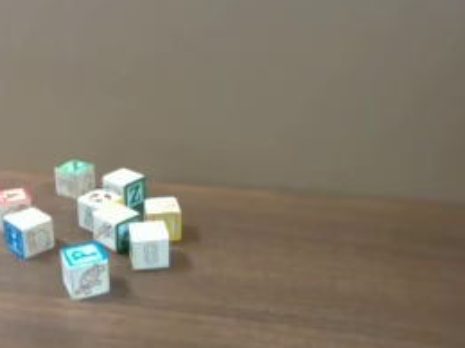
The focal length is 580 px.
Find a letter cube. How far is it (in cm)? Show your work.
Location: (29, 239)
Endpoints: (5, 240), (53, 225)
Apparent span = √((53 - 5)² + (240 - 225)²) = 50 px
True span ≈ 4.2 cm
Depth = focal length × true span / apparent span = 580 × 4.2 / 50 = 48.7 cm
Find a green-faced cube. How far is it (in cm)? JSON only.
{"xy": [126, 183], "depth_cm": 54.9}
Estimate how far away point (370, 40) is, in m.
0.562
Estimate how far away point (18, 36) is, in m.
0.604
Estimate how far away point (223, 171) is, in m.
0.643
